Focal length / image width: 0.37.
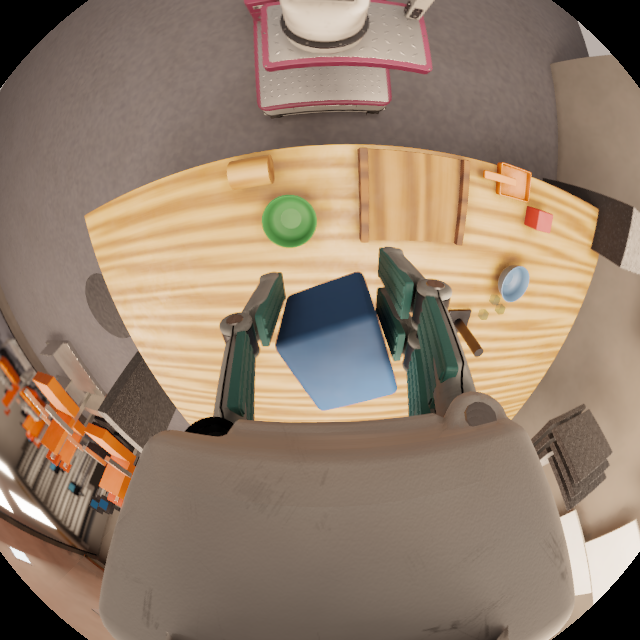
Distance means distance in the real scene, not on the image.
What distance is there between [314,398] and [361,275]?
0.245ft

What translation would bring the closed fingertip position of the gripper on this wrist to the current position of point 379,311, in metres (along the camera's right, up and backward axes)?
(0.030, -0.008, -0.011)

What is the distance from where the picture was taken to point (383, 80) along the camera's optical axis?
57.0cm

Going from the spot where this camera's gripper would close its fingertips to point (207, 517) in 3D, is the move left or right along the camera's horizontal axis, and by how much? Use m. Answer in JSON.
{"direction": "left", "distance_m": 0.023}

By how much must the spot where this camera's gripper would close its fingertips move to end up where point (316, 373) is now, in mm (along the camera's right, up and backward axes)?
(-8, -40, 12)

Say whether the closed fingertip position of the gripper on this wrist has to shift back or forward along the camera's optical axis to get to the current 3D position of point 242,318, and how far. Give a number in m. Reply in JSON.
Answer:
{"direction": "back", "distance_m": 0.032}

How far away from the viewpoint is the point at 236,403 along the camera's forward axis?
0.207 feet

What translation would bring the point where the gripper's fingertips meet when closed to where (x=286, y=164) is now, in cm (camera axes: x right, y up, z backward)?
(-6.8, 27.2, -24.0)

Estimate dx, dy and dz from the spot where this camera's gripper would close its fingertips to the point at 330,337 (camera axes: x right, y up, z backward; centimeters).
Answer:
(-0.2, -2.1, 2.6)

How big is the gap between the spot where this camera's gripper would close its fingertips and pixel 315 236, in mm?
356

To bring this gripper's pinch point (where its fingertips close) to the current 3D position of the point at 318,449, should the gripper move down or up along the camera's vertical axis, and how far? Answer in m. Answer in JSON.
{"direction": "down", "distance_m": 0.035}

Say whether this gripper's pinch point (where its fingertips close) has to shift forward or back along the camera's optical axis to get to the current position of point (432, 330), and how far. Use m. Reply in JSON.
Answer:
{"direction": "back", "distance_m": 0.062}

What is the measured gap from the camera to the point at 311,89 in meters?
0.611

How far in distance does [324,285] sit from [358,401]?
7.0 centimetres

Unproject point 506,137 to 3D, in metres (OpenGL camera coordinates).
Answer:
(1.071, 1.048, -0.771)

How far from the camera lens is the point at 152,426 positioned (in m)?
1.004

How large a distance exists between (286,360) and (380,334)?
46mm

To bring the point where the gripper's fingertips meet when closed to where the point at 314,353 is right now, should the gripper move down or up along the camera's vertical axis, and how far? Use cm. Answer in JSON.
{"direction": "down", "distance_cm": 2.9}

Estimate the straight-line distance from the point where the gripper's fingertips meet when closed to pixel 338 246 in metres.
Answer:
0.360

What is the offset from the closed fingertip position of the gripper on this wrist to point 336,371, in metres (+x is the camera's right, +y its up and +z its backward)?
(0.002, -0.039, 0.013)
